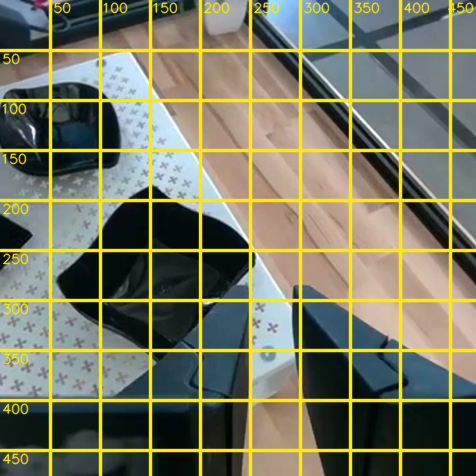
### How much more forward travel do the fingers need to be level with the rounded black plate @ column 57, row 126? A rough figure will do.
It's 23 centimetres.

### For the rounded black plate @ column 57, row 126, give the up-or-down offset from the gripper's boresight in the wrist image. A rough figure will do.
2 centimetres up in the wrist view.

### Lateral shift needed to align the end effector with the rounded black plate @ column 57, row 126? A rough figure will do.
Roughly 14 centimetres to the left for the rounded black plate @ column 57, row 126.

